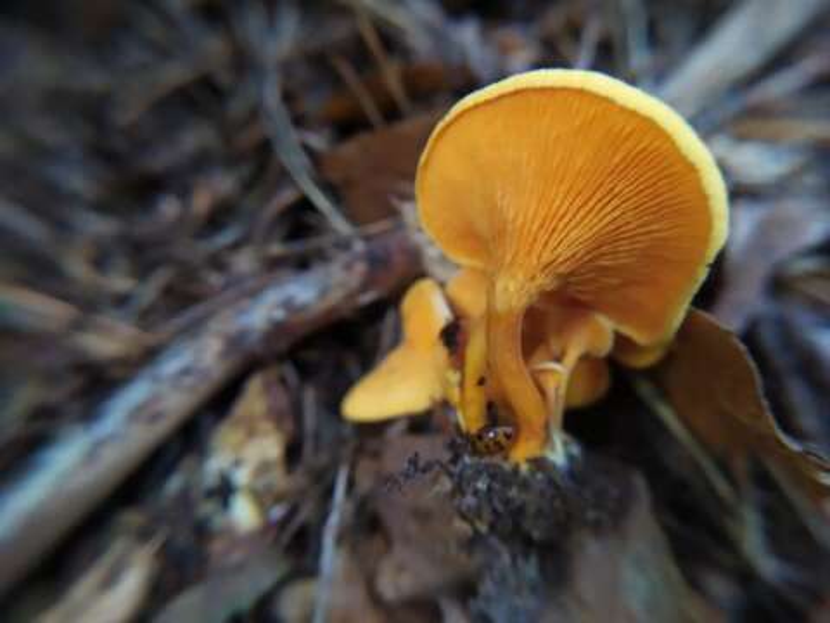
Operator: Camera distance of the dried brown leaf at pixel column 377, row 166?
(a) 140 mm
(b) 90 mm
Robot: (a) 140 mm
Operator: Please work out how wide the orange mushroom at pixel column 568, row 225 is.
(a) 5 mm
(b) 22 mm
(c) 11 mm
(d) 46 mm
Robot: (d) 46 mm
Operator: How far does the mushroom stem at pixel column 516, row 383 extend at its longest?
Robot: 19 mm.
